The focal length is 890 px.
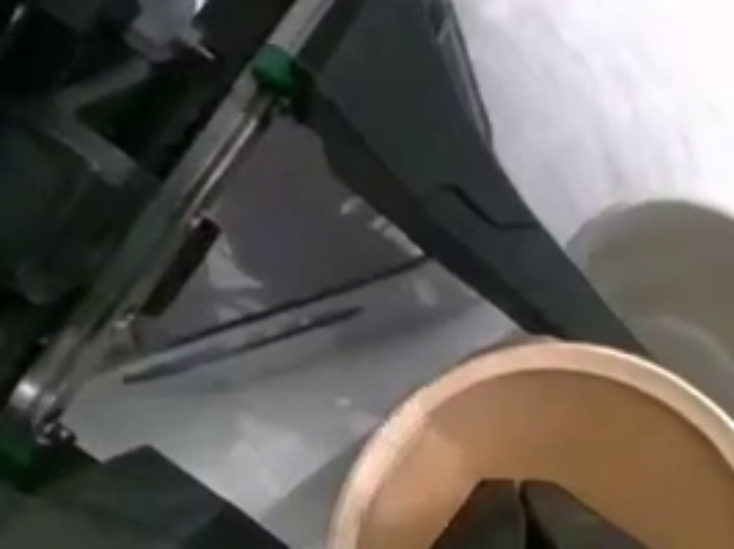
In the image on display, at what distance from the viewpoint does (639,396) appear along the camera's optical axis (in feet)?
0.371

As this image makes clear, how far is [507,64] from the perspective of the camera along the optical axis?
0.262 metres

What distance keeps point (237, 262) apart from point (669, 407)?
18.1 cm

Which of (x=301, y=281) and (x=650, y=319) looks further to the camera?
(x=301, y=281)

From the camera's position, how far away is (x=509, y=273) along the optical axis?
0.439 ft

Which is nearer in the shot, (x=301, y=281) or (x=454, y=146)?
(x=454, y=146)

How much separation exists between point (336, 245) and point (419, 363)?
43 mm

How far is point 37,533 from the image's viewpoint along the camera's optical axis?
0.121 m

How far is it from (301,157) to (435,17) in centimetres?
14.2

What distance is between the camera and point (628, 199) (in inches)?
9.55

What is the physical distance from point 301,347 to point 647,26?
133 mm

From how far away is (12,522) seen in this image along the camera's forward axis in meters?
0.120

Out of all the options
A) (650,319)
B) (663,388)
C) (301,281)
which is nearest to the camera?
(663,388)

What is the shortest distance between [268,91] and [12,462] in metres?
0.064

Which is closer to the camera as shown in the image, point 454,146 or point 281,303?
point 454,146

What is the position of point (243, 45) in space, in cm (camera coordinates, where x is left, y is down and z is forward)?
(1.7, -3.3, 13.5)

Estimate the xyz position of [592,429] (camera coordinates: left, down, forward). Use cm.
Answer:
(-3.0, 2.1, 11.6)

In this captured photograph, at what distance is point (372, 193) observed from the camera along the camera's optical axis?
14.0cm

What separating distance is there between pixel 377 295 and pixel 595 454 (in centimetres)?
14.5

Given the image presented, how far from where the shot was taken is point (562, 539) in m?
0.082

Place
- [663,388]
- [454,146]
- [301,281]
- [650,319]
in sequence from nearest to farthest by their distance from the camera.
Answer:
1. [663,388]
2. [454,146]
3. [650,319]
4. [301,281]

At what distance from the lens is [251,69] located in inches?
5.23

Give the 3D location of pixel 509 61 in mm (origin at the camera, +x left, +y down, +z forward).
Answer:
(-42, -61, 262)
